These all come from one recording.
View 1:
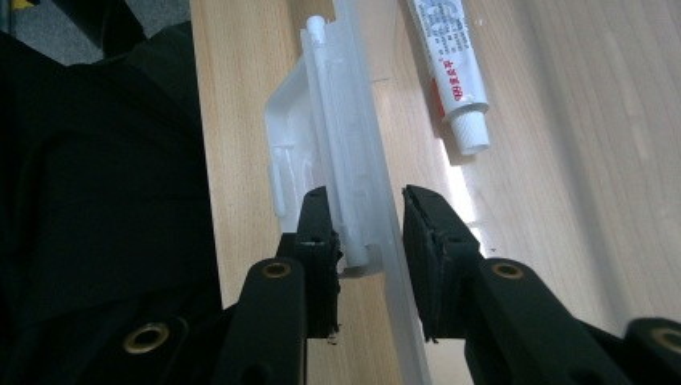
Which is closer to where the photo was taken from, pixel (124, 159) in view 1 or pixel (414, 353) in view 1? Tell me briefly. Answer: Closer: pixel (414, 353) in view 1
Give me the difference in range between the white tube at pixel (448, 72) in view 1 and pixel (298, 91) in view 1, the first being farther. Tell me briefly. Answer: By about 3.7 centimetres.
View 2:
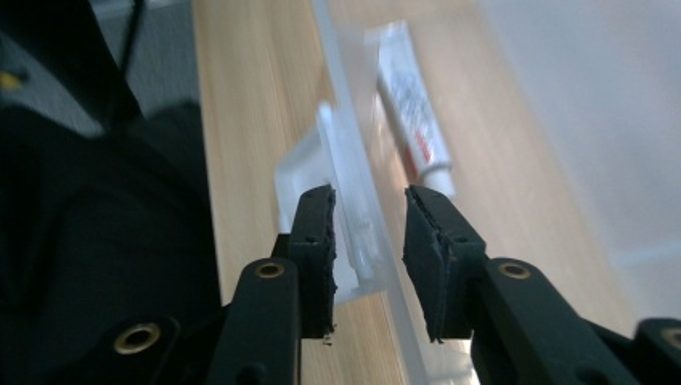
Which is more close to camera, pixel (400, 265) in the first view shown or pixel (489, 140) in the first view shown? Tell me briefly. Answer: Pixel (400, 265) in the first view shown is closer to the camera.
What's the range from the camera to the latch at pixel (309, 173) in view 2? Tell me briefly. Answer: Approximately 16.1 centimetres.
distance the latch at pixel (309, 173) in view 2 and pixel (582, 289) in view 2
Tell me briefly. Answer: About 16.1 centimetres apart.
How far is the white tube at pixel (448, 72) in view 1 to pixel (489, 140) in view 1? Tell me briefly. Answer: Roughly 4.0 centimetres in a straight line.
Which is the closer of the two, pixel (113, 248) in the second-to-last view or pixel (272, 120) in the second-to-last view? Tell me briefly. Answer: Looks like pixel (272, 120) in the second-to-last view.
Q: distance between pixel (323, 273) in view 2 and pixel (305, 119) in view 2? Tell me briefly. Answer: Just about 17.6 centimetres.
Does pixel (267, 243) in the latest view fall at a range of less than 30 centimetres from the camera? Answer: Yes
